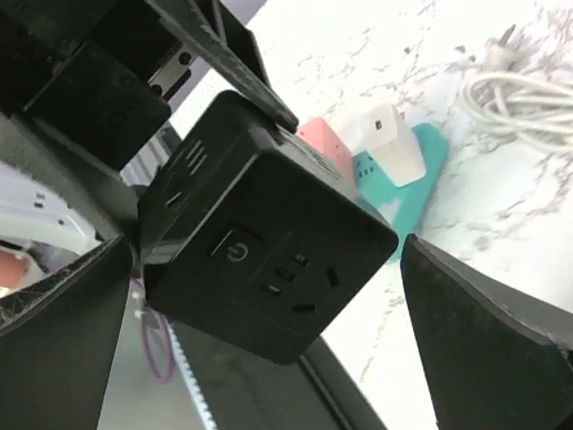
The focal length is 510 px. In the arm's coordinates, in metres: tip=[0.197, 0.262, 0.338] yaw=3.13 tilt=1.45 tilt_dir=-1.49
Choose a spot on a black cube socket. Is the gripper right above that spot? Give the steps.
Black cube socket: pixel (261, 240)
Where the gripper would land: (264, 251)
Gap right in the picture ≈ 0.004 m
Gap up in the picture ≈ 0.000 m
Picture right, in the arm's axes = (cos(yaw), sin(yaw)) = (cos(3.13), sin(3.13)) = (-1.000, 0.012)
Picture up, in the arm's axes = (-sin(yaw), cos(yaw)) = (-0.012, -1.000)
Move = gap right · picture right + gap up · picture up = 0.004 · (-1.000, 0.012) + 0.000 · (-0.012, -1.000) = (-0.004, 0.000) m
Goal = tip + move = (0.197, 0.262) + (-0.004, 0.000) = (0.193, 0.262) m
Length of the move = √((-0.004)² + 0.000²) = 0.004 m
Lined up (within 0.02 m)? 0.004 < 0.02, so yes
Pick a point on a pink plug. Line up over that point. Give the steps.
Pink plug: pixel (315, 131)
Where the gripper would land: (264, 251)
Gap right in the picture ≈ -0.107 m (measured in the arm's xy plane; from this camera angle, the point appears right of the landing spot)
Gap up in the picture ≈ 0.234 m
Picture right, in the arm's axes = (cos(yaw), sin(yaw)) = (cos(3.13), sin(3.13)) = (-1.000, 0.012)
Picture up, in the arm's axes = (-sin(yaw), cos(yaw)) = (-0.012, -1.000)
Move = gap right · picture right + gap up · picture up = -0.107 · (-1.000, 0.012) + 0.234 · (-0.012, -1.000) = (0.104, -0.235) m
Goal = tip + move = (0.197, 0.262) + (0.104, -0.235) = (0.301, 0.027) m
Length of the move = √(0.104² + (-0.235)²) = 0.257 m
Lined up before moving (within 0.02 m)? 0.257 ≥ 0.02, so no
